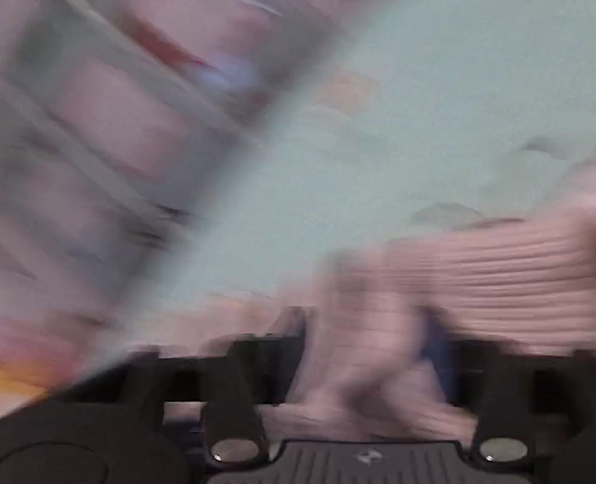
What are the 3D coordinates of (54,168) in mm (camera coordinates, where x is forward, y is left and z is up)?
(2357, 1434, 391)

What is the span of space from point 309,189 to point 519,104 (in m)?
0.287

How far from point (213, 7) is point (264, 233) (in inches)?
75.55

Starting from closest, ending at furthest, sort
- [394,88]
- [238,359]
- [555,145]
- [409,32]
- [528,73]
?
[238,359], [555,145], [528,73], [394,88], [409,32]

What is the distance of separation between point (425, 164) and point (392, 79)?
9.56 inches

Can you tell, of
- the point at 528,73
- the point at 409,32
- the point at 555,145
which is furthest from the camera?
the point at 409,32

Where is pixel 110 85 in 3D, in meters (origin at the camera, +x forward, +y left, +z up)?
(2.177, 1.023, 0.797)

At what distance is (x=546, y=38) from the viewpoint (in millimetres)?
202

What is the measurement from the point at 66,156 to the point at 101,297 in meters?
0.883

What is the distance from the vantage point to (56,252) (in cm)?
254.9

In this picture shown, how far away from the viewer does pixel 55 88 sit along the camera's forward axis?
7.136 ft

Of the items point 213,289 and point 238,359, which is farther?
point 213,289

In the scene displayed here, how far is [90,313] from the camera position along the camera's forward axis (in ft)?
8.618

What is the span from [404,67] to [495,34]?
176 millimetres

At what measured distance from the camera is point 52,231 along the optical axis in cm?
249.8

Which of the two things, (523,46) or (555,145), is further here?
(523,46)

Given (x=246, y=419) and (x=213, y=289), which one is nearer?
(x=246, y=419)

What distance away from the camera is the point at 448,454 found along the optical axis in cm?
5.8

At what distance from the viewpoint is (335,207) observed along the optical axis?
0.342 meters

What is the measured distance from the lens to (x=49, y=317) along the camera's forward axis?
2.314m

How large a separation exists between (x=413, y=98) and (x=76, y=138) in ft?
7.885

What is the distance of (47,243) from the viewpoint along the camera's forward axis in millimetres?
2528

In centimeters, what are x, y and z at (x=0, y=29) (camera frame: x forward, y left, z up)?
(201.8, 179.1, 115.4)
